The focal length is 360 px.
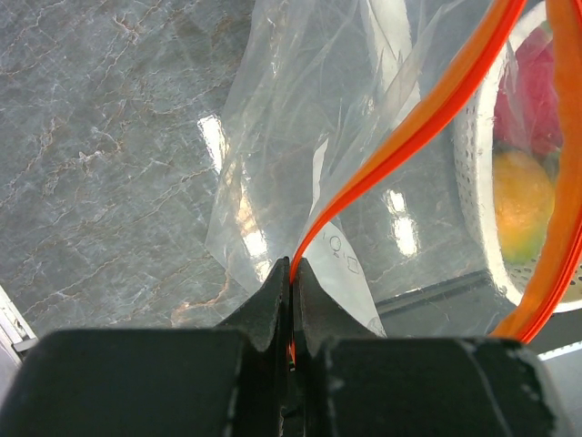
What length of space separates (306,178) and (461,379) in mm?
306

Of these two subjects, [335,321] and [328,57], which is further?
[328,57]

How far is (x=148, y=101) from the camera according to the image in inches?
11.54

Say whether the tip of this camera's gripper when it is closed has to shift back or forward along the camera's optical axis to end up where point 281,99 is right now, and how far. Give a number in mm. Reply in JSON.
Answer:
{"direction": "forward", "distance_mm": 158}

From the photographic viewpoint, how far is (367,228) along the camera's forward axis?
34.9cm

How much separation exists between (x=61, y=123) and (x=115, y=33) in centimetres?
8.6

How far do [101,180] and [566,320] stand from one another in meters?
0.513

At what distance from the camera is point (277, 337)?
2.87 inches

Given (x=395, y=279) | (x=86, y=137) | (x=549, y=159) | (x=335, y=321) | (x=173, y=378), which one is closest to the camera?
(x=173, y=378)

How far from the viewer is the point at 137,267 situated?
33.9 cm

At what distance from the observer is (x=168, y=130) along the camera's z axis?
0.302 m

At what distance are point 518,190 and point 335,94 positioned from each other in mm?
171

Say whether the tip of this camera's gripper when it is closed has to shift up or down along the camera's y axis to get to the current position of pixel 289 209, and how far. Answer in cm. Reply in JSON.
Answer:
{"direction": "up", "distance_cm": 2.8}

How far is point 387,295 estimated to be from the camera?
14.79 inches

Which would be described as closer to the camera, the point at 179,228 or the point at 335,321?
the point at 335,321

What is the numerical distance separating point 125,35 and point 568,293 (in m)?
0.420

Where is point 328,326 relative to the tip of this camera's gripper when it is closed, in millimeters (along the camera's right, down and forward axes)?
(9, 6, -68)

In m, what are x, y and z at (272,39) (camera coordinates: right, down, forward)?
(-0.019, -0.147, 0.289)

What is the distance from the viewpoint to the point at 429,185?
13.43 inches

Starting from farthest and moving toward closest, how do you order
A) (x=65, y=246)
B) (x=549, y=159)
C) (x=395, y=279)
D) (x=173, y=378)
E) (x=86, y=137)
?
(x=395, y=279)
(x=65, y=246)
(x=86, y=137)
(x=549, y=159)
(x=173, y=378)

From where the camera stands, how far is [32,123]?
0.290 m

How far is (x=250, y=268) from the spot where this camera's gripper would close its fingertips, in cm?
20.7

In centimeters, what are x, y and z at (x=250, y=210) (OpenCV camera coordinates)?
(-4.3, -0.9, 33.4)

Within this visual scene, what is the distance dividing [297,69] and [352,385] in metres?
0.304

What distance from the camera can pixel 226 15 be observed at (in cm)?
27.9

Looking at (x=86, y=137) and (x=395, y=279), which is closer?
(x=86, y=137)

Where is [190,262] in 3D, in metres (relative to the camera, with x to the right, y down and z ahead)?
(-0.101, 0.041, 0.342)
